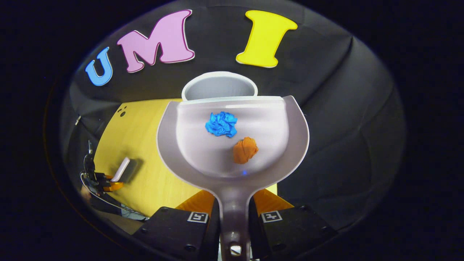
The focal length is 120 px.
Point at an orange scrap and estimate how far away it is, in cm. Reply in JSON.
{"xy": [245, 149], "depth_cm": 15.9}
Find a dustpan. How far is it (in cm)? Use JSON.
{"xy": [232, 170], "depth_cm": 15.4}
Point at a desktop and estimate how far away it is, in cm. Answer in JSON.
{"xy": [144, 130], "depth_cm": 39.9}
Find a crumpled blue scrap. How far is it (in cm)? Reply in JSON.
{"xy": [221, 124], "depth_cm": 16.7}
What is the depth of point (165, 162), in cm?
11.9
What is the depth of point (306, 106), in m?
0.521
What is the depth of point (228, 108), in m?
0.176
